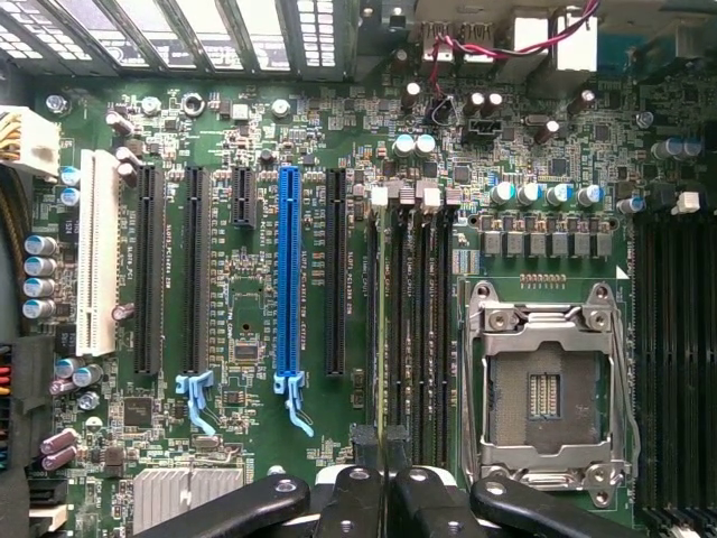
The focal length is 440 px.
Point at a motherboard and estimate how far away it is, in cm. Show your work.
Location: (295, 266)
Edge pixels: (25, 308), (633, 296)
Size in the image = √((633 - 25)² + (308 - 296)²) = 608 px
Physical size ≈ 27.1 cm
Depth = focal length · physical size / size in the image = 440 · 27.1 / 608 = 19.6 cm
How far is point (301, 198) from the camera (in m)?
0.20
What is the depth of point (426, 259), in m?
0.20
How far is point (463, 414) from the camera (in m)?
0.20
